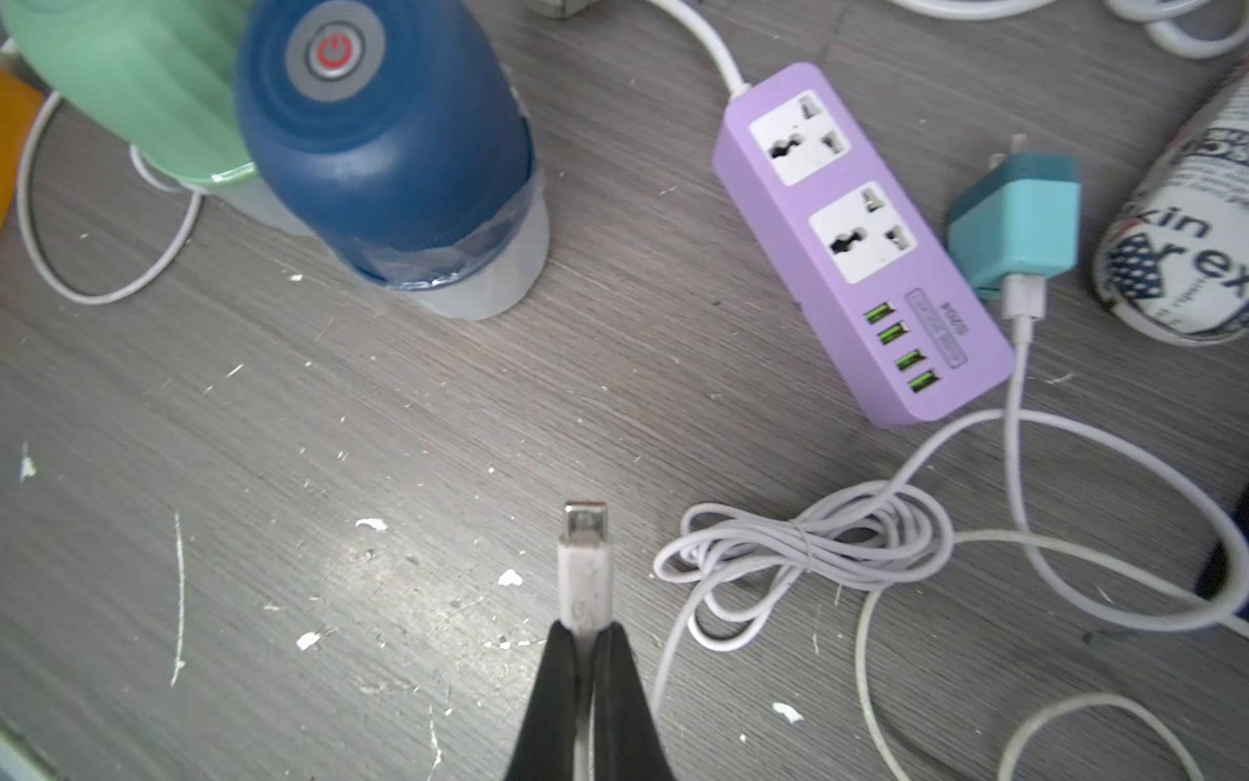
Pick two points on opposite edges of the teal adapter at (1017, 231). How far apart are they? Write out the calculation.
Physical size ≈ 4.3 cm
Endpoints: (1000, 167), (1030, 275)
Size in the image = sqrt((1030 - 1000)^2 + (275 - 167)^2) = 112 px
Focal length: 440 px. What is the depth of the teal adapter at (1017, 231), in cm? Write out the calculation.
Depth = focal length * physical size / size in the image = 440 * 4.3 / 112 = 16.9 cm
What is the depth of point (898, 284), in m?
0.179
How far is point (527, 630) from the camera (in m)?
0.206
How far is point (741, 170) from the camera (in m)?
0.202
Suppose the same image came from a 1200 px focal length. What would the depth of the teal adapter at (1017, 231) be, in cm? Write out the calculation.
Depth = focal length * physical size / size in the image = 1200 * 4.3 / 112 = 46.1 cm
